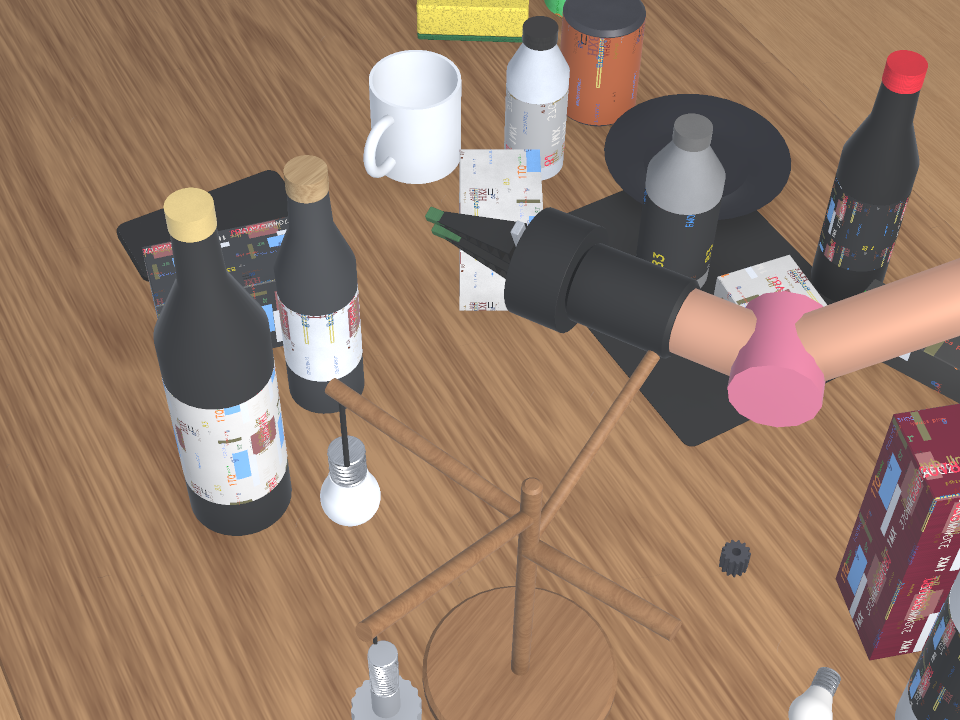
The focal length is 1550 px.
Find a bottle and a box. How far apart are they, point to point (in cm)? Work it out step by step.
Bottle: at (872, 185), depth ≈ 119.1 cm
Box: at (906, 534), depth ≈ 97.9 cm
Gap in the image plane ≈ 24.7 cm
Depth gap = 119.1 − 97.9 = 21.2 cm
Total distance = √(gap in the image plane² + depth gap²) = √(24.7² + 21.2²) = 32.6 cm
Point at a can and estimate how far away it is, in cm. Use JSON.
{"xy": [602, 57], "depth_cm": 136.7}
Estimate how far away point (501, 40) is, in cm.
150.9
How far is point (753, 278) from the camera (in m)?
1.271
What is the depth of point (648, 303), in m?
1.022
